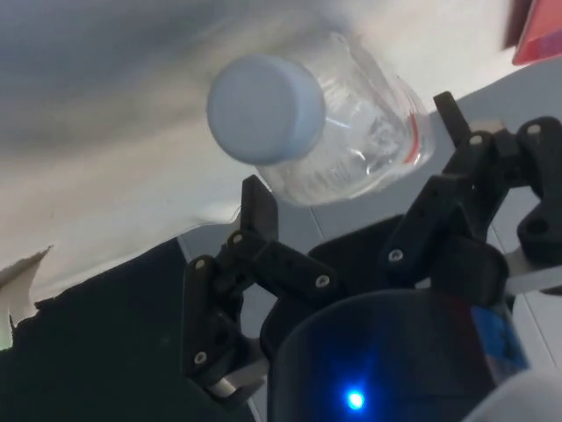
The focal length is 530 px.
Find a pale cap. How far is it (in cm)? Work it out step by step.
Location: (264, 109)
Edge pixels: (206, 110), (325, 110)
Span in the image = 325 - 206 = 119 px
Real span ≈ 3.5 cm
Distance = focal length * real span / span in the image = 530 * 3.5 / 119 = 15.6 cm
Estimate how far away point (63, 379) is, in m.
1.057
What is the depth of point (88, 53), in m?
0.147
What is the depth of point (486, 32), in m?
0.357
